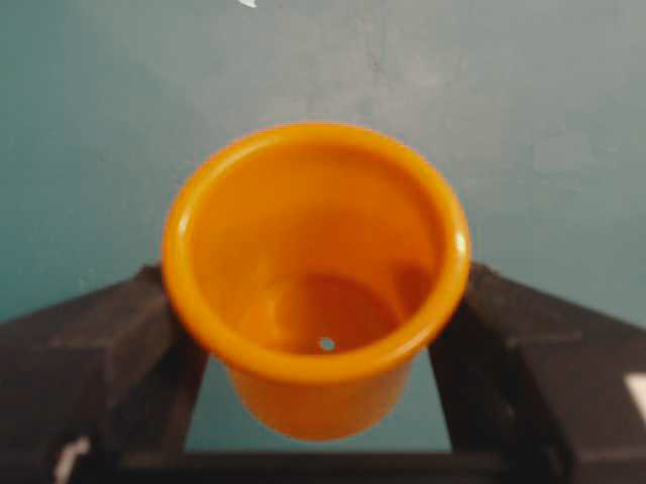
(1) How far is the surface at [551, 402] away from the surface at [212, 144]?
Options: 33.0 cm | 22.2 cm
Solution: 22.2 cm
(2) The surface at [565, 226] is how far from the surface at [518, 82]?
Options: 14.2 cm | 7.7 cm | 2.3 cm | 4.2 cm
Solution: 7.7 cm
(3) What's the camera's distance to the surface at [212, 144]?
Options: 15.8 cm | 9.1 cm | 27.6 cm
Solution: 27.6 cm
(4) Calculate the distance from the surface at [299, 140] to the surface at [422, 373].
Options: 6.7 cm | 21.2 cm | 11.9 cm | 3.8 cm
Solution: 11.9 cm
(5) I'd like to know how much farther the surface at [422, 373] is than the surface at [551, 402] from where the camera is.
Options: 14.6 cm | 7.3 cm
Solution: 14.6 cm
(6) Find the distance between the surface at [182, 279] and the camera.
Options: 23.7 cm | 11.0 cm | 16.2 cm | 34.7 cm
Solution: 11.0 cm
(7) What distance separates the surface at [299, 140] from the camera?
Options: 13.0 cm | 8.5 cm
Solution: 13.0 cm
